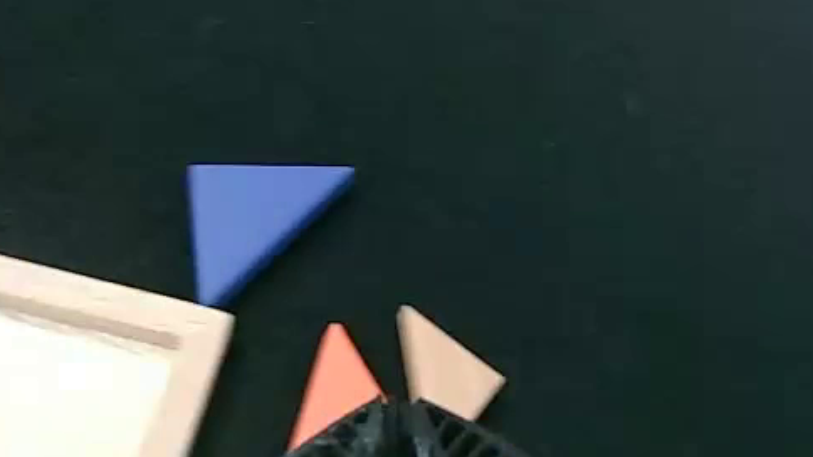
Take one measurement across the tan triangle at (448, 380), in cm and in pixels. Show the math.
Actual span ≈ 2.9 cm
Edges: (400, 343), (484, 408)
Span in the image = √((484 − 400)² + (408 − 343)²) = 106 px
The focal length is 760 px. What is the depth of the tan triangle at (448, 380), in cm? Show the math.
Depth = focal length × actual span ÷ span in the image = 760 × 2.9 ÷ 106 = 20.8 cm
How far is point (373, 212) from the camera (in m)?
0.230
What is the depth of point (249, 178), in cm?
21.6
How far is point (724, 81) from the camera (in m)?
0.321
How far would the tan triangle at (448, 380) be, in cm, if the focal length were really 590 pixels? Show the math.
Depth = focal length × actual span ÷ span in the image = 590 × 2.9 ÷ 106 = 16.1 cm
